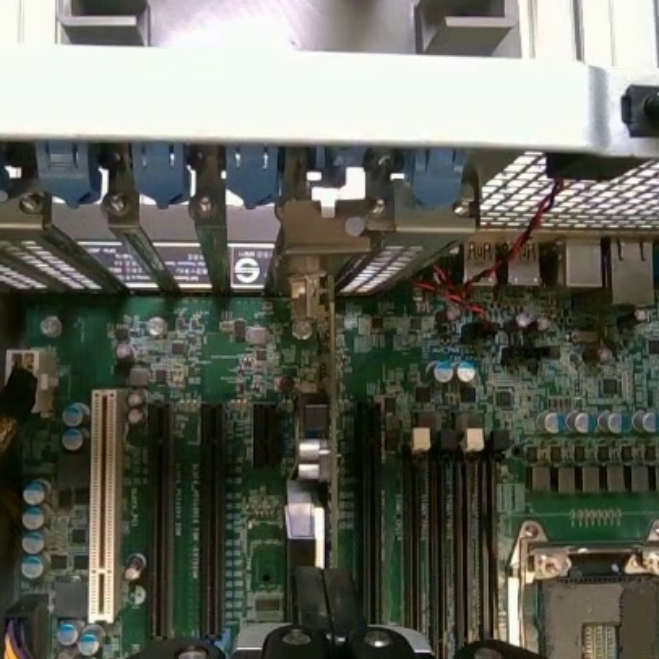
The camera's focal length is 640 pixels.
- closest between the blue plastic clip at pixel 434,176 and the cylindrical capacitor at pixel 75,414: blue plastic clip
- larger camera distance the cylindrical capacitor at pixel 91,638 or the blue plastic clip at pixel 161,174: cylindrical capacitor
